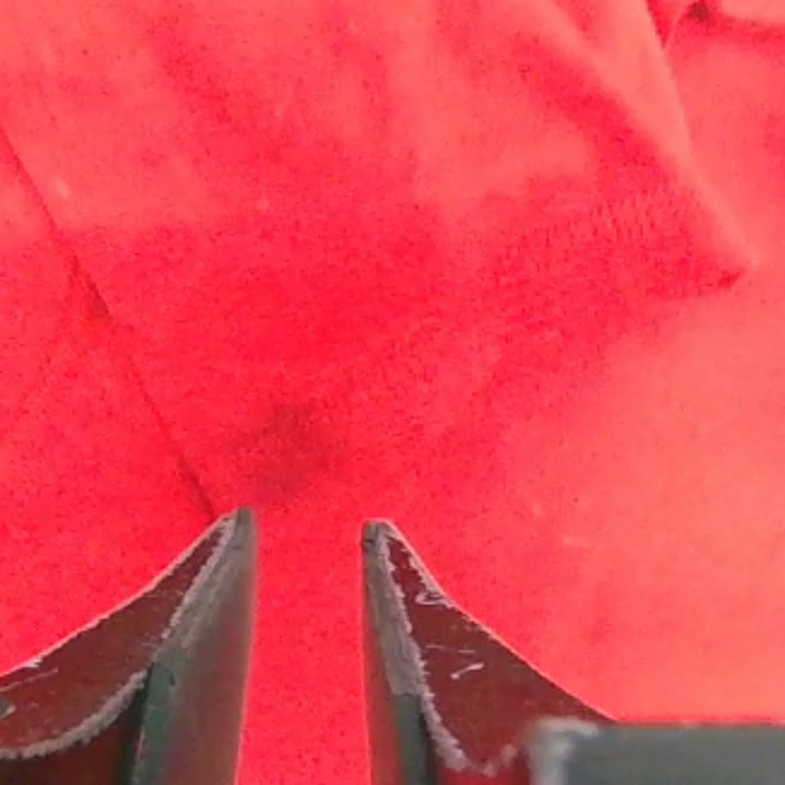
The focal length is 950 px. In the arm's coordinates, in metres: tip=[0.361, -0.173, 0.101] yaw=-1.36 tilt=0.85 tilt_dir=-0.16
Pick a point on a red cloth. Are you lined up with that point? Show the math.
Red cloth: at (403, 138)
Where the gripper would land if lowered straight down: (191, 467)
Gap right in the image ≈ 0.047 m
Gap up in the image ≈ 0.077 m
Image right, in the arm's axes = (cos(yaw), sin(yaw)) = (cos(-1.36), sin(-1.36)) = (0.209, -0.978)
Image up, in the arm's axes = (-sin(yaw), cos(yaw)) = (0.978, 0.209)
Move = gap right × image right + gap up × image up = 0.047 × (0.209, -0.978) + 0.077 × (0.978, 0.209) = (0.085, -0.030) m
Target = tip + move = (0.361, -0.173) + (0.085, -0.030) = (0.446, -0.203) m
Distance to move = √(0.085² + (-0.030)²) = 0.090 m
Lined up (within 0.02 m)? 0.090 ≥ 0.02, so no
